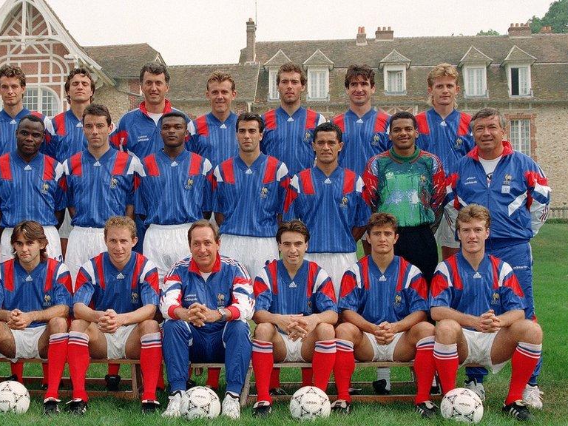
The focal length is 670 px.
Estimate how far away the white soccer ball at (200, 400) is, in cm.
450.4
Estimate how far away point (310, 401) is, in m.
4.504
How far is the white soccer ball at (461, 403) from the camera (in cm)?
450.0
